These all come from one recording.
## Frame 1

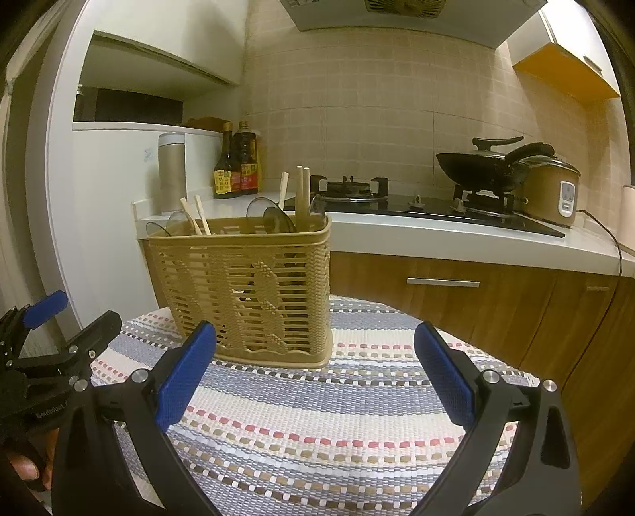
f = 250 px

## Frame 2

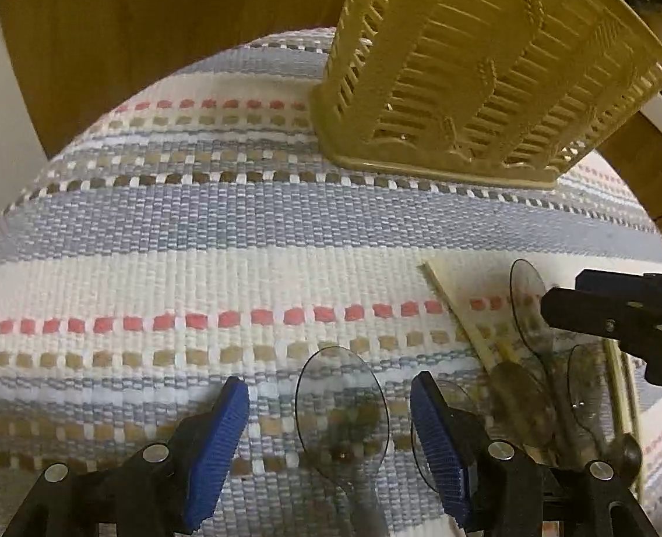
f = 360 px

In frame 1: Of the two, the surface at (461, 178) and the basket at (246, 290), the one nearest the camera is the basket at (246, 290).
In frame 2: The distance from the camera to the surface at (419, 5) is 3.9 in.
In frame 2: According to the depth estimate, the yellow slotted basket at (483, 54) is 4.7 in from the camera.
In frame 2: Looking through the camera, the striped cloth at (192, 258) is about 5.5 in away.
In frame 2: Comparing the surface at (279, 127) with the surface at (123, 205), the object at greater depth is the surface at (279, 127).
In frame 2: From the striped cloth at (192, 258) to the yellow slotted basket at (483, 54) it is 5.8 in.
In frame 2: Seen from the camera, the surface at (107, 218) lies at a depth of 5.4 in.
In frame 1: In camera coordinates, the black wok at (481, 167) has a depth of 19.3 in.
